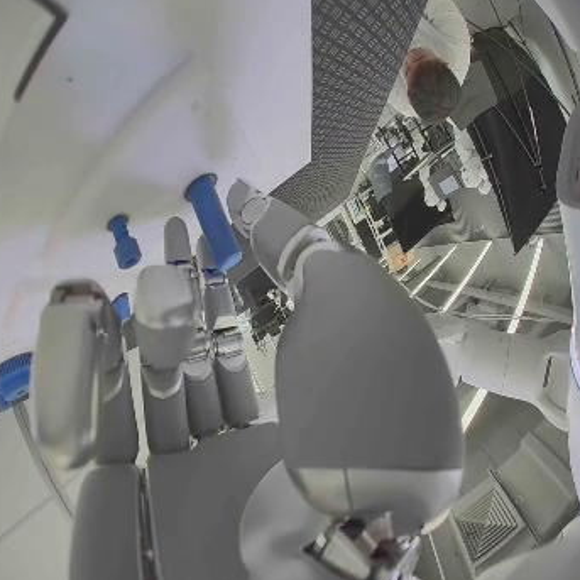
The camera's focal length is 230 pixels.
Q: Tell me if the spot at (178, 186) is farther away than the spot at (317, 114).
A: No
Q: Depth estimate for the spot at (315, 210), please. [inches] Round it.
A: 18
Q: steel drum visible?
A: No
Q: dist the spot at (83, 261) to the blue peg near (212, 218)? [inches] Round it.
A: 3
